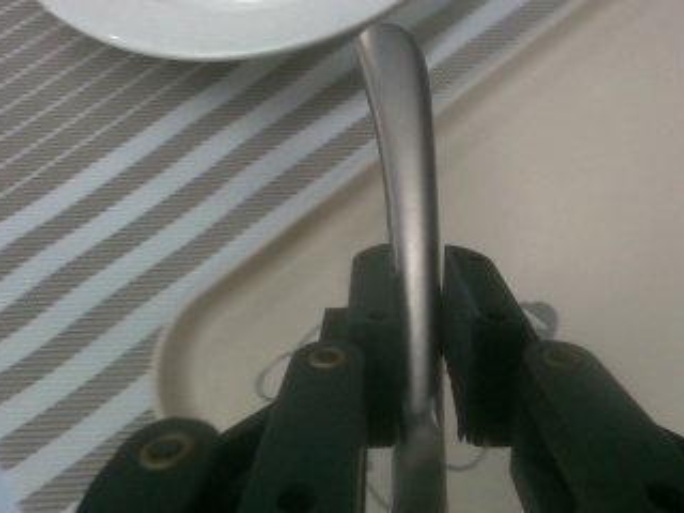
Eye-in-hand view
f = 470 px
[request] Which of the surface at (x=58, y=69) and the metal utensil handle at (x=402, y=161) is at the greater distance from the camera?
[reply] The surface at (x=58, y=69).
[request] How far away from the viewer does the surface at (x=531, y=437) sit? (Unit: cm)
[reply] 6.7 centimetres.
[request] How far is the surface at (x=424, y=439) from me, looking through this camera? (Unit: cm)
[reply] 8.7 centimetres.
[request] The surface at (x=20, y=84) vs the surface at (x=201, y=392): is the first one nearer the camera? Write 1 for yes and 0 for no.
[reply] 0
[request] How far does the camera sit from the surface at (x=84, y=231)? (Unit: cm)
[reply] 19.4 centimetres.
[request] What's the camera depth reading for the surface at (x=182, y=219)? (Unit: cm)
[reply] 19.2 centimetres.
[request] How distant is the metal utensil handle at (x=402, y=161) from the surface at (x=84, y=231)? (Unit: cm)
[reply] 15.3 centimetres.
